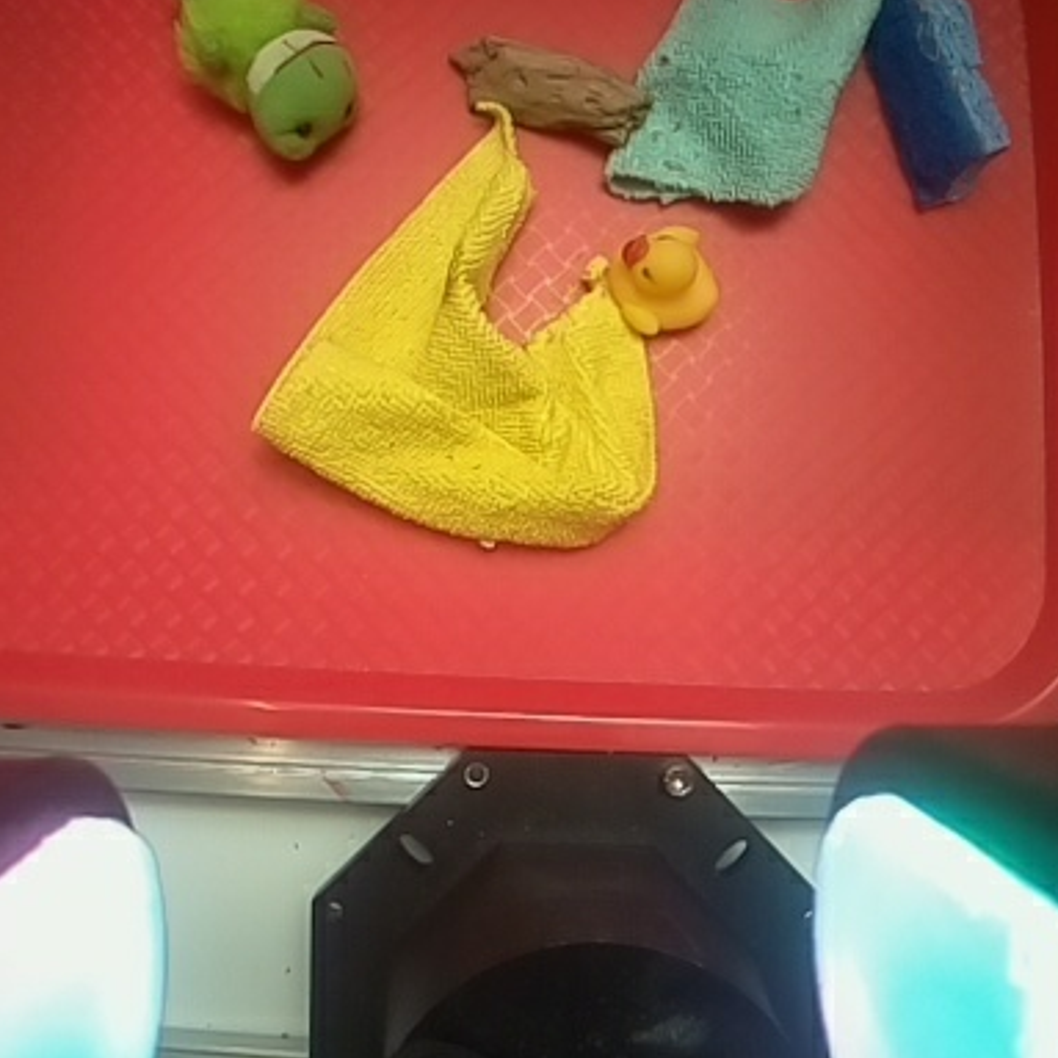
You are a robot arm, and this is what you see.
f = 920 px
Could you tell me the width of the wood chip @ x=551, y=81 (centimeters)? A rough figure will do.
3 centimeters wide.
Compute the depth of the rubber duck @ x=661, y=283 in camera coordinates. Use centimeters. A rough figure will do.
It's about 29 centimeters away.
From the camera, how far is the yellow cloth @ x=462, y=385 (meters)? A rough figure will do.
It's 0.29 meters away.
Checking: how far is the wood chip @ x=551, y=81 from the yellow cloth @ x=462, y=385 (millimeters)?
Estimated: 107 millimeters.
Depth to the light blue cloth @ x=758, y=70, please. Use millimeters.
Roughly 299 millimeters from the viewpoint.
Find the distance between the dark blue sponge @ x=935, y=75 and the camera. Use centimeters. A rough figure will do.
It's roughly 29 centimeters from the lens.
